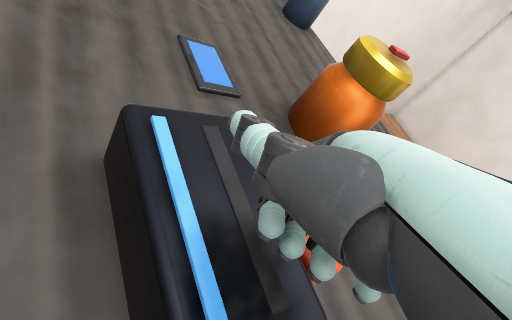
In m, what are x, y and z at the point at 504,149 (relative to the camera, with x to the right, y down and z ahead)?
(2.051, -0.087, 2.542)

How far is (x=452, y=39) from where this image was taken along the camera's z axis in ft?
8.34

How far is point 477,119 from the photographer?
2691 millimetres

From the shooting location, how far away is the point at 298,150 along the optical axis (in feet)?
0.33

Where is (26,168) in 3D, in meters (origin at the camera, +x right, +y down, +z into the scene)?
(-0.162, 0.006, 0.218)

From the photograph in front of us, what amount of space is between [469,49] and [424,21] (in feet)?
2.85

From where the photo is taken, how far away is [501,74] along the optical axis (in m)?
2.57

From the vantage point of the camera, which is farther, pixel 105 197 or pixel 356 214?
pixel 105 197

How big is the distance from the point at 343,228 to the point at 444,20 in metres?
2.82

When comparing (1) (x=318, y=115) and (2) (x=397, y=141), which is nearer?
(2) (x=397, y=141)

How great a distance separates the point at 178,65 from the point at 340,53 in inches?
78.72

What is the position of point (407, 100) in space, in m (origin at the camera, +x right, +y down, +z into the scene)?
(1.549, -0.608, 3.148)

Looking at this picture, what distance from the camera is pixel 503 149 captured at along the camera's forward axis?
2.55 m

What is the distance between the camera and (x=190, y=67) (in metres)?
0.40

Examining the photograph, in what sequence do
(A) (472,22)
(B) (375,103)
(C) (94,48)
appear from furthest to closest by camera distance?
(A) (472,22), (B) (375,103), (C) (94,48)

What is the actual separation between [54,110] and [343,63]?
0.33 m

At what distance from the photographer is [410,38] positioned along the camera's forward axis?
7.613 ft

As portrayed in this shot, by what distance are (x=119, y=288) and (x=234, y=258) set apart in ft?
0.28

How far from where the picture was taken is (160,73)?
1.196 feet

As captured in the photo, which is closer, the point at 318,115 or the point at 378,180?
the point at 378,180

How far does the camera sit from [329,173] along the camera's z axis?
0.279 ft

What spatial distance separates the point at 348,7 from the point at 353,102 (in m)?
1.74

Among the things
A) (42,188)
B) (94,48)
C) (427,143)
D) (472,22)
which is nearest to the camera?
(42,188)
